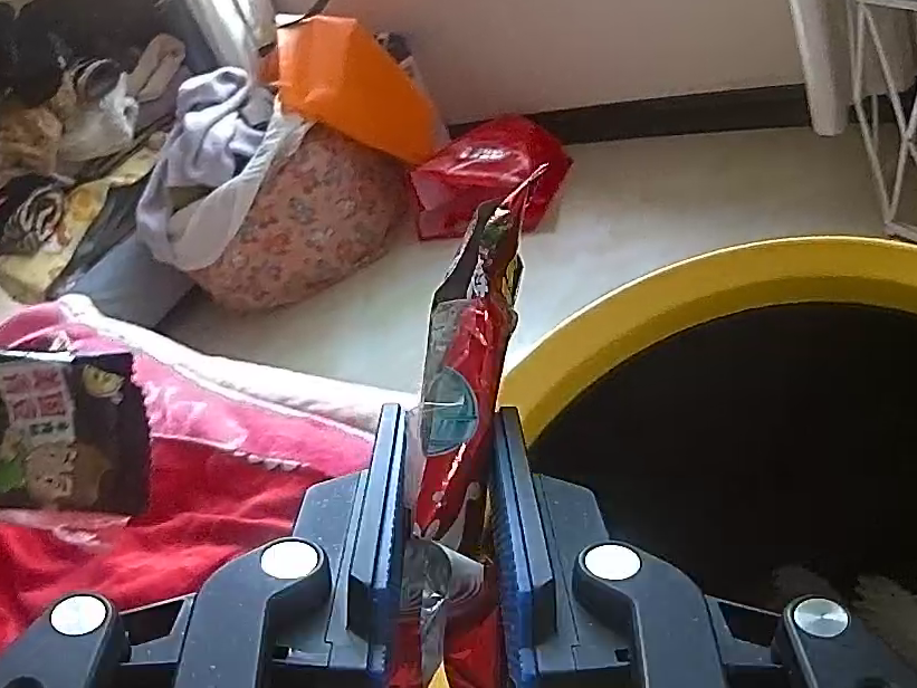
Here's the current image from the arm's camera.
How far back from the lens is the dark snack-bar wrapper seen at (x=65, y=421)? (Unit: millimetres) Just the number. 156
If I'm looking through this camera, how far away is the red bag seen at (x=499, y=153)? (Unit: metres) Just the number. 1.495
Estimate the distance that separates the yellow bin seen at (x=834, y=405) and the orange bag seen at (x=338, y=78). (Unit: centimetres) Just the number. 133.7
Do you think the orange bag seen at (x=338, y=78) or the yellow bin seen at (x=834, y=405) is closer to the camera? yellow bin
